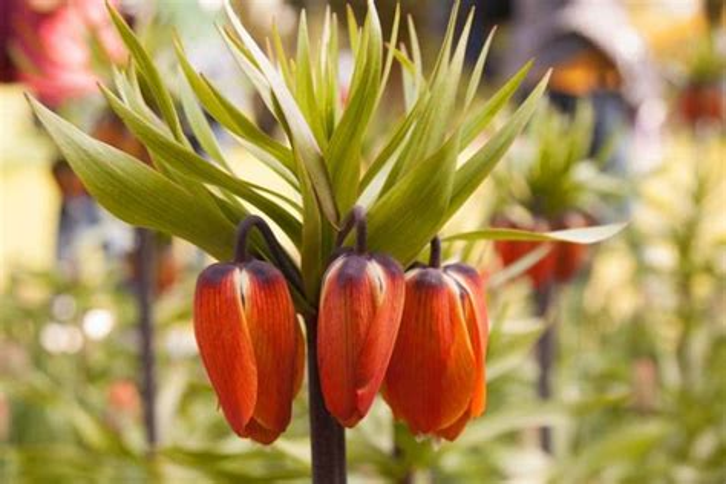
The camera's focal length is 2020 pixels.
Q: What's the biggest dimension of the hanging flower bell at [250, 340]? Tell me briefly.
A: close to 0.068 metres
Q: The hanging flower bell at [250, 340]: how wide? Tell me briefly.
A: Around 0.031 metres, I'd say.
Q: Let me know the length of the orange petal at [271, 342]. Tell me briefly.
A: It's about 0.052 metres long.
